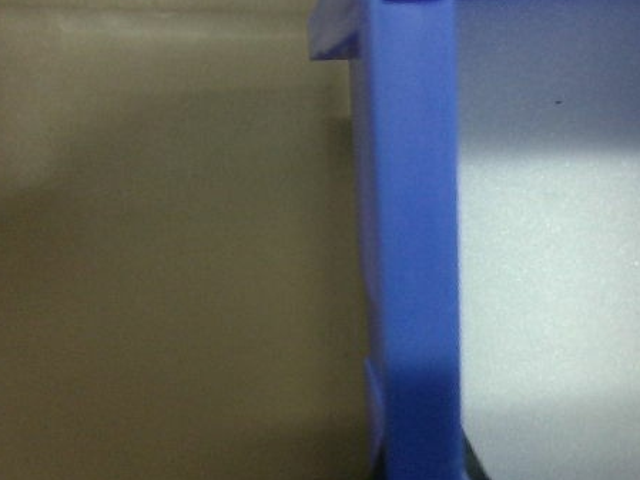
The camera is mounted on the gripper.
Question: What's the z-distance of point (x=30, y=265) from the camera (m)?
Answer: ~0.281 m.

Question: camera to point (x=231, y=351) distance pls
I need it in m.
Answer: ~0.291 m.

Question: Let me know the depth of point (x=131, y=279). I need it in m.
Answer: ~0.283 m.

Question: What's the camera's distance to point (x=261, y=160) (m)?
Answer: ~0.277 m.

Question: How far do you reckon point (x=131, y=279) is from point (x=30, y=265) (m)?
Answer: ~0.041 m.

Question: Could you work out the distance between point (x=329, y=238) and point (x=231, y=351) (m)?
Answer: ~0.065 m.

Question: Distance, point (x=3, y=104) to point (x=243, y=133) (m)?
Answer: ~0.093 m.

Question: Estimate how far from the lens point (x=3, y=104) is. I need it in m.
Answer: ~0.269 m.

